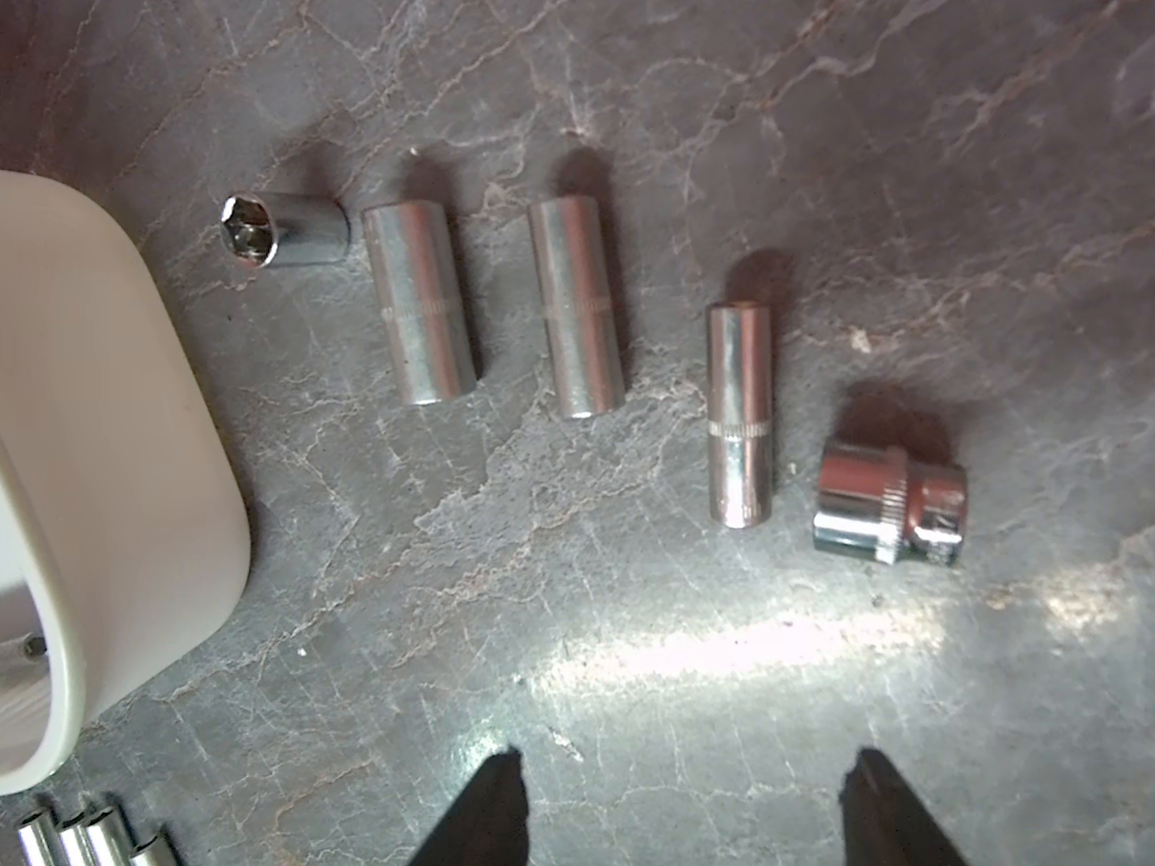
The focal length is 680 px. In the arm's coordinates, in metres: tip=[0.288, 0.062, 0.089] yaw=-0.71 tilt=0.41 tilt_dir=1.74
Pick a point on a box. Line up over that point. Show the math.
Box: pixel (68, 405)
Going straight down, the gripper lands at: (781, 563)
Gap right in the image ≈ -0.175 m
Gap up in the image ≈ 0.034 m
Image right, in the arm's axes = (cos(yaw), sin(yaw)) = (cos(-0.71), sin(-0.71)) = (0.758, -0.652)
Image up, in the arm's axes = (-sin(yaw), cos(yaw)) = (0.652, 0.758)
Move = gap right × image right + gap up × image up = -0.175 × (0.758, -0.652) + 0.034 × (0.652, 0.758) = (-0.110, 0.140) m
New position = tip + move = (0.288, 0.062) + (-0.110, 0.140) = (0.178, 0.202) m
Distance to move = √((-0.110)² + 0.140²) = 0.178 m
Lined up before the move (within 0.02 m)? 0.178 ≥ 0.02, so no
